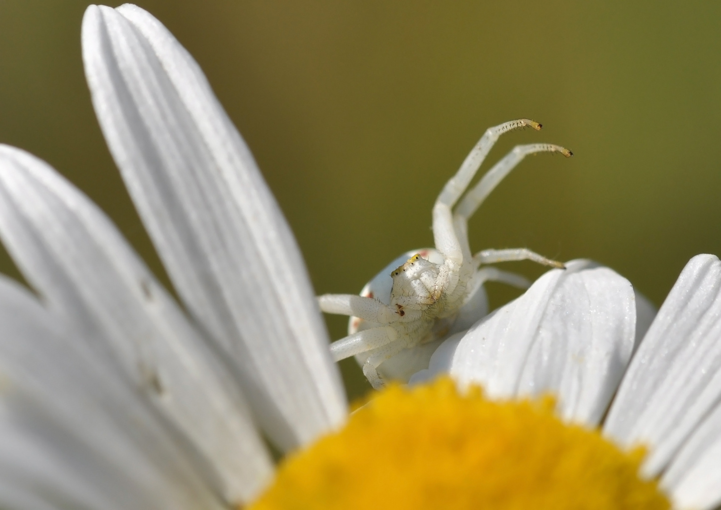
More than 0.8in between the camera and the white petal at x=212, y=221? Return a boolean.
True
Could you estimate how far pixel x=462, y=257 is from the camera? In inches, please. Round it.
2
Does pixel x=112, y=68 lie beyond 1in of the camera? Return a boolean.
True
